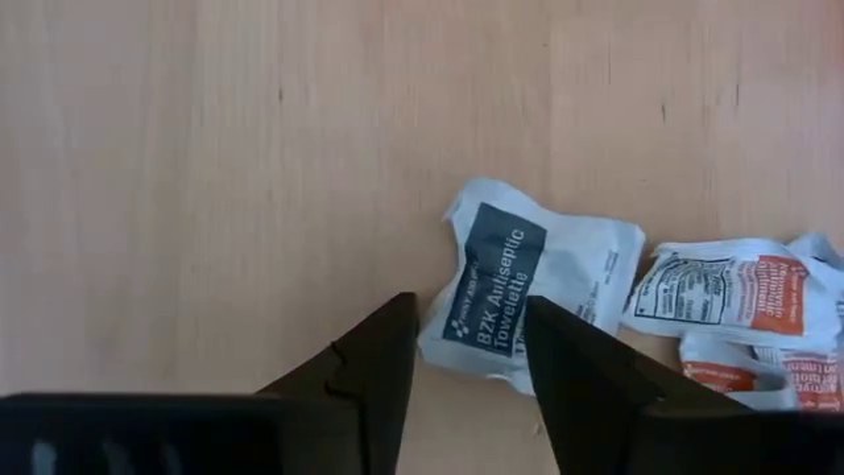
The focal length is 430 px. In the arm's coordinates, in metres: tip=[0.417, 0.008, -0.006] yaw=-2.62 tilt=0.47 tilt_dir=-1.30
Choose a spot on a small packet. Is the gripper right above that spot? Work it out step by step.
Small packet: pixel (745, 290)
Spot straight below the gripper: (465, 316)
Gap right in the picture ≈ 0.075 m
Gap up in the picture ≈ 0.006 m
Picture right, in the arm's axes = (cos(yaw), sin(yaw)) = (cos(-2.62), sin(-2.62)) = (-0.867, -0.498)
Picture up, in the arm's axes = (-sin(yaw), cos(yaw)) = (0.498, -0.867)
Move = gap right · picture right + gap up · picture up = 0.075 · (-0.867, -0.498) + 0.006 · (0.498, -0.867) = (-0.062, -0.043) m
Target = tip + move = (0.417, 0.008) + (-0.062, -0.043) = (0.355, -0.035) m
Length of the move = √((-0.062)² + (-0.043)²) = 0.075 m
Lined up (within 0.02 m)? 0.075 ≥ 0.02, so no
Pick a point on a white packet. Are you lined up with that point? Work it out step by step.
White packet: pixel (549, 255)
Spot straight below the gripper: (465, 316)
Gap right in the picture ≈ 0.021 m
Gap up in the picture ≈ 0.015 m
Picture right, in the arm's axes = (cos(yaw), sin(yaw)) = (cos(-2.62), sin(-2.62)) = (-0.867, -0.498)
Picture up, in the arm's axes = (-sin(yaw), cos(yaw)) = (0.498, -0.867)
Move = gap right · picture right + gap up · picture up = 0.021 · (-0.867, -0.498) + 0.015 · (0.498, -0.867) = (-0.011, -0.023) m
Target = tip + move = (0.417, 0.008) + (-0.011, -0.023) = (0.406, -0.015) m
Length of the move = √((-0.011)² + (-0.023)²) = 0.025 m
Lined up (within 0.02 m)? 0.025 ≥ 0.02, so no
